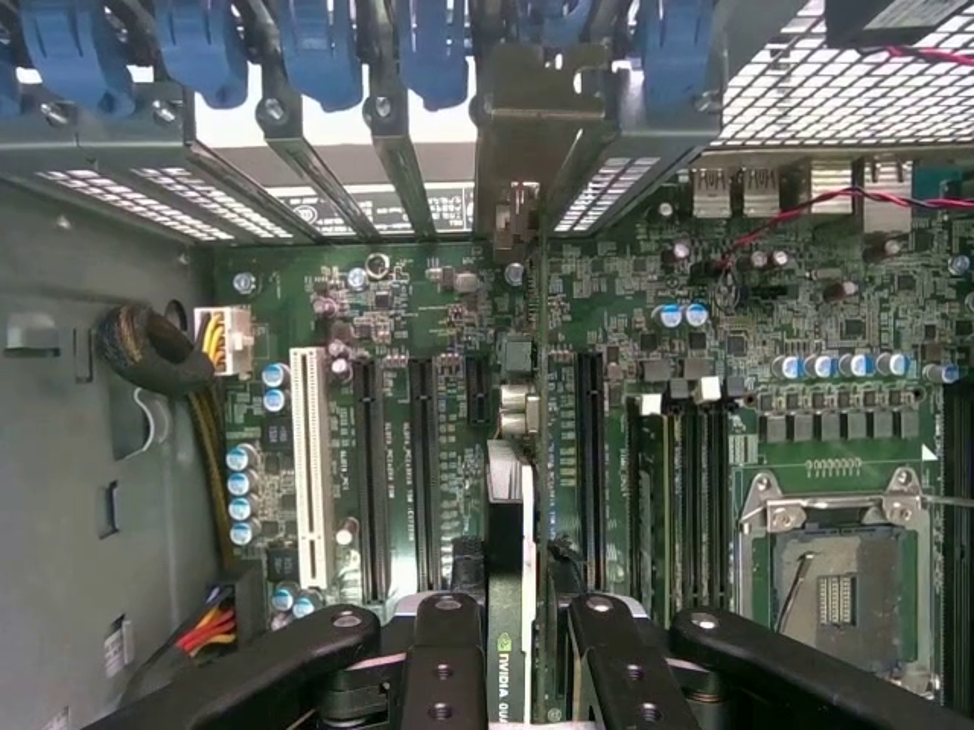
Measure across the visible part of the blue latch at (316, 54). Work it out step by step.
Physical size ≈ 1.2 cm
Edge pixels: (286, 60), (354, 47)
Size in pixels = √((354 − 286)² + (60 − 47)²) = 69 px
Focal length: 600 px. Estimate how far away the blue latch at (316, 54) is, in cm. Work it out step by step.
Depth = focal length × physical size ÷ size in pixels = 600 × 1.2 ÷ 69 = 10.4 cm
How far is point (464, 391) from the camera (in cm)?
22.3
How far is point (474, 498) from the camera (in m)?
0.226
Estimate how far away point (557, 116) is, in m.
0.114
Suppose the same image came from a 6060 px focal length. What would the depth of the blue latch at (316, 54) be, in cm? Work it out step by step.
Depth = focal length × physical size ÷ size in pixels = 6060 × 1.2 ÷ 69 = 105.4 cm
